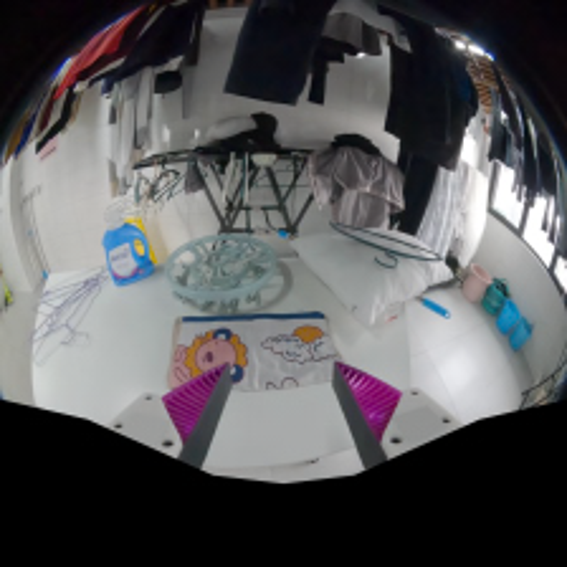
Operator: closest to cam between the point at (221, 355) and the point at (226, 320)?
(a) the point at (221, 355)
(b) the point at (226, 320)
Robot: a
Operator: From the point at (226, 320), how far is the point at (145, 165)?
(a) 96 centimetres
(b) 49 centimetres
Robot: a
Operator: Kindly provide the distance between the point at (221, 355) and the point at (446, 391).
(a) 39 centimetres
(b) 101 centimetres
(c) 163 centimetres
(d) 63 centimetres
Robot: c
